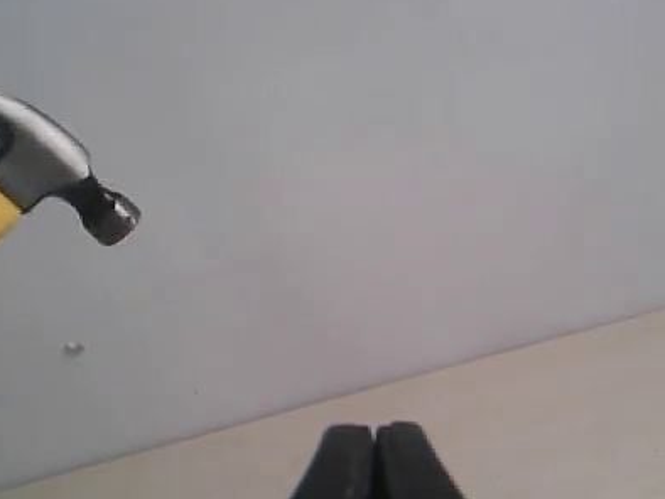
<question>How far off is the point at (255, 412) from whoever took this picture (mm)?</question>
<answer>786 mm</answer>
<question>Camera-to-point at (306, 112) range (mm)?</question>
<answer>641 mm</answer>
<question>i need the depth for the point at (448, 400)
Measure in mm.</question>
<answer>686 mm</answer>
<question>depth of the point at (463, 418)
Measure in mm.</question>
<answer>654 mm</answer>
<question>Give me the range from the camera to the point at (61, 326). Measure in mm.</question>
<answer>770 mm</answer>
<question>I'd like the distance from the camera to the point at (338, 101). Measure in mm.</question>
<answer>634 mm</answer>
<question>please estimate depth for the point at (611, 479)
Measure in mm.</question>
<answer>530 mm</answer>
